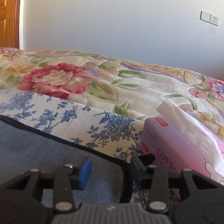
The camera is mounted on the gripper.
<question>How much more distant than the point at (59, 185) is the tissue box at (182, 153)?
(A) 2.9 centimeters
(B) 8.7 centimeters
(C) 5.0 centimeters
(D) 1.6 centimeters</question>
<answer>B</answer>
<question>How far does the tissue box at (182, 153) sit from the point at (222, 158)?
(A) 2.3 centimeters
(B) 4.6 centimeters
(C) 9.1 centimeters
(D) 18.2 centimeters</question>
<answer>B</answer>
<question>The point at (207, 121) — depth?
(A) 87.2 centimeters
(B) 55.6 centimeters
(C) 22.6 centimeters
(D) 35.5 centimeters</question>
<answer>D</answer>
